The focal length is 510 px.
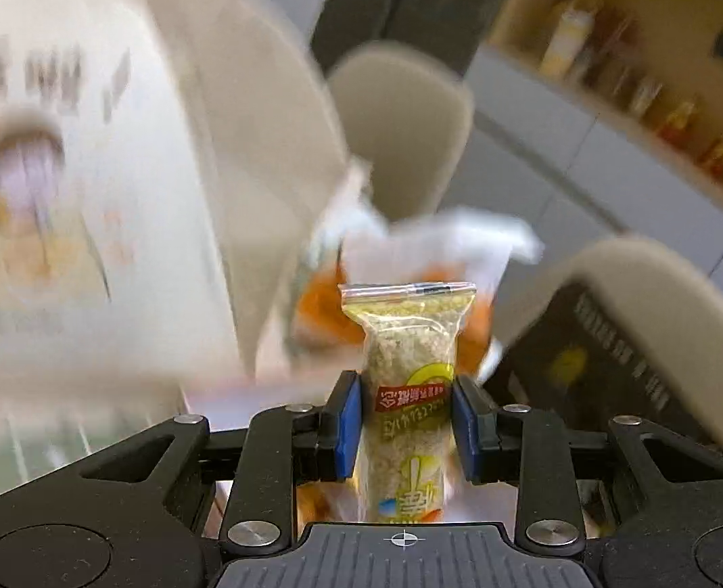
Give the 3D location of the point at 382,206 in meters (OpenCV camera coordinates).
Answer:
(0.041, -0.173, 0.993)

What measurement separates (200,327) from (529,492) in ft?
0.921

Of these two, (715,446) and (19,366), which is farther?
(19,366)

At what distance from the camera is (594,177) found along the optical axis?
3.358 ft

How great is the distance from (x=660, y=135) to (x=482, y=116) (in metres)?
0.465

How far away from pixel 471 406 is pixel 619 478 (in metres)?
0.043

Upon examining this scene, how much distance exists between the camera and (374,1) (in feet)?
4.970

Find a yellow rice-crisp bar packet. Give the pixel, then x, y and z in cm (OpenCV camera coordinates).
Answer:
(408, 379), at (1.3, 2.3, 13.7)

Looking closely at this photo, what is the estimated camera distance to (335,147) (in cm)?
59.1

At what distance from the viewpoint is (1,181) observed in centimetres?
24.8

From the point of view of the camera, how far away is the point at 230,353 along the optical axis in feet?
1.073

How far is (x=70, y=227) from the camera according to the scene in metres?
0.274

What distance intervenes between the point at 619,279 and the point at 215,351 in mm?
557

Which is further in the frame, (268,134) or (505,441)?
(268,134)

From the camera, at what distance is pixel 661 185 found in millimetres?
905

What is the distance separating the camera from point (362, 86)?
1.005 meters

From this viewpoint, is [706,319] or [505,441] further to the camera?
[706,319]

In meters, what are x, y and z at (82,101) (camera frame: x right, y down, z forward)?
(-0.177, -0.117, 0.267)
